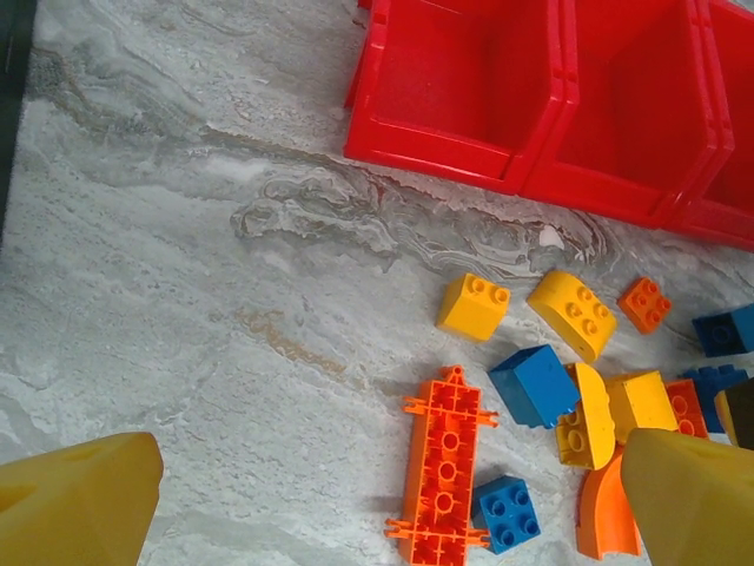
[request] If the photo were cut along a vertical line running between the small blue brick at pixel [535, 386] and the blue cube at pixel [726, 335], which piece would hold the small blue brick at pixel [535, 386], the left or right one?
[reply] left
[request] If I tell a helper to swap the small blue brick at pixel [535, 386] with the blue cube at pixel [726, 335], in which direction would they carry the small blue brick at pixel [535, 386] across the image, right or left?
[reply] right
